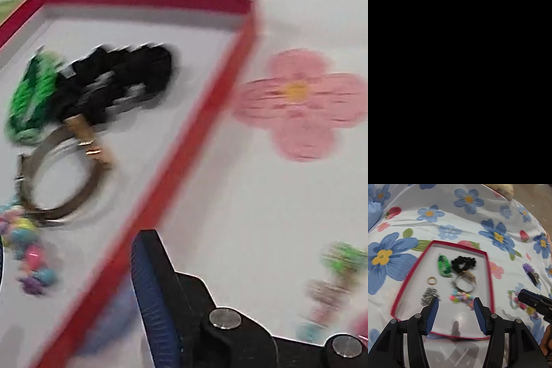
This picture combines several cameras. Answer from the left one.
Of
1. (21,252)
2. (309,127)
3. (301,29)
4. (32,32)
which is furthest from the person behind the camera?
(32,32)

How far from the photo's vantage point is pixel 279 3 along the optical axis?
277mm

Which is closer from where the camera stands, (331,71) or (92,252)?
(92,252)

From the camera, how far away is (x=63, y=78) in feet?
0.883

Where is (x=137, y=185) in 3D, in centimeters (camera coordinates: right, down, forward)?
(-2.5, 0.1, 23.1)

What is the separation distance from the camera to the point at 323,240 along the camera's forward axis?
19.4 centimetres

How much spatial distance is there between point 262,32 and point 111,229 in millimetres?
164

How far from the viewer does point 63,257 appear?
0.701 feet

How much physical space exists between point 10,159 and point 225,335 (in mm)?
223

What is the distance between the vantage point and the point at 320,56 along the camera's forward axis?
0.250 meters

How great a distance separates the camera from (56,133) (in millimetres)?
252

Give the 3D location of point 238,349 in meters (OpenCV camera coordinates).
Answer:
(0.012, 0.032, 0.079)

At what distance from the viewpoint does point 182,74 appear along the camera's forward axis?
27.1cm

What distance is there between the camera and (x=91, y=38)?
0.314 m

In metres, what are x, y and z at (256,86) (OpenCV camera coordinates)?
(0.045, -0.057, 0.252)

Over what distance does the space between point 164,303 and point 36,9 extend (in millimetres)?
337

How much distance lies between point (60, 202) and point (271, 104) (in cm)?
13.4

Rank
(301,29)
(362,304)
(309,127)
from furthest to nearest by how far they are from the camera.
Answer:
(301,29), (309,127), (362,304)

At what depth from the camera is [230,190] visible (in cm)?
21.8

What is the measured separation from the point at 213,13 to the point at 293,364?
0.250 metres

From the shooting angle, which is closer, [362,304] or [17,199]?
[362,304]

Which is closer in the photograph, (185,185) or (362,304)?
(362,304)

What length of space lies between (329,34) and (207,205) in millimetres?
141
